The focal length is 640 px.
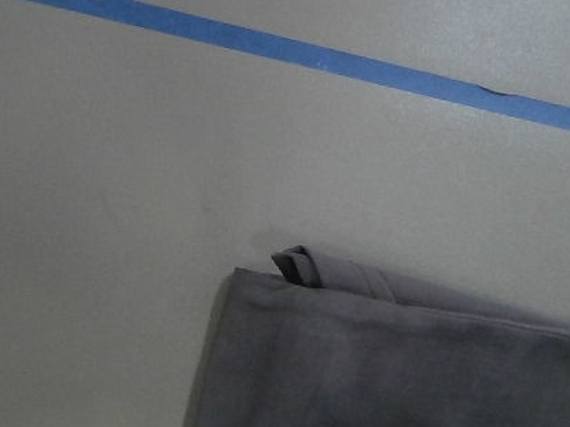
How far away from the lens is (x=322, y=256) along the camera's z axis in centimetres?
22.4

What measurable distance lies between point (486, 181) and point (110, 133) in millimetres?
141

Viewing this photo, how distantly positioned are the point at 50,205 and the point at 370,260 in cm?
11.0

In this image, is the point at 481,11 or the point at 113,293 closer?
the point at 113,293

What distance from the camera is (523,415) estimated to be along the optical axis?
223 millimetres

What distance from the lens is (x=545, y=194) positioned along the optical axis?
24.6 cm

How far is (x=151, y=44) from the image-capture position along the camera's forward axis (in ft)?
0.77

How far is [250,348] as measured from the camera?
214mm

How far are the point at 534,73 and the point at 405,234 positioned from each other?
0.09 m

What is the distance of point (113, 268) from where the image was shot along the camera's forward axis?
0.706 ft

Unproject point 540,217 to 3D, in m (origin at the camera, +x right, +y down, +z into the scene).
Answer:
(0.099, 0.002, 0.243)

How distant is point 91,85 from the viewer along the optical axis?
0.23 metres

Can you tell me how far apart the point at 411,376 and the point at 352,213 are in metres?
0.06

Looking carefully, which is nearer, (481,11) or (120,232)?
(120,232)

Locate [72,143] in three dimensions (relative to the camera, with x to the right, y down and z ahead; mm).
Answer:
(-73, -24, 222)

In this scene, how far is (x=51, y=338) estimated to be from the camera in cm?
20.8

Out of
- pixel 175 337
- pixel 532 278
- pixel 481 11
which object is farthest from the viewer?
pixel 481 11

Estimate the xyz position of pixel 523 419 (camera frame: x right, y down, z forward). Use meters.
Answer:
(0.083, 0.072, 0.222)

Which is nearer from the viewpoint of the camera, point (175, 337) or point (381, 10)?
point (175, 337)

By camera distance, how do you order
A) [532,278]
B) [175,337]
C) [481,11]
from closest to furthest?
[175,337], [532,278], [481,11]

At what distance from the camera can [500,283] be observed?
0.23 meters

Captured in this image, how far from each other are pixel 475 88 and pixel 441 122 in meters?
0.02
